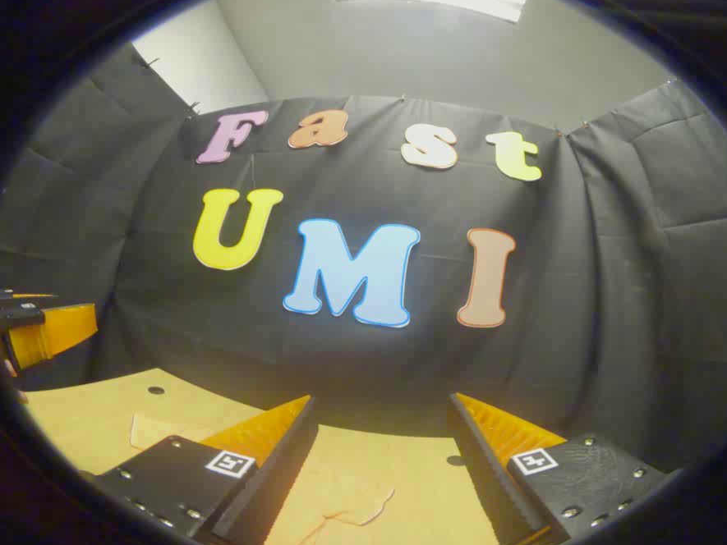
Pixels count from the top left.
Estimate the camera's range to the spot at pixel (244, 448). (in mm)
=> 73 mm.
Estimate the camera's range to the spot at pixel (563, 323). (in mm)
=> 583 mm.
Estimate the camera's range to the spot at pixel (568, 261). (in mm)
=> 612 mm.
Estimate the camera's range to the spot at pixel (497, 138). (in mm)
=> 767 mm.
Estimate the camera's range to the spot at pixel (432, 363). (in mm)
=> 632 mm.
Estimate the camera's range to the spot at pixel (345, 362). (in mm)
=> 649 mm.
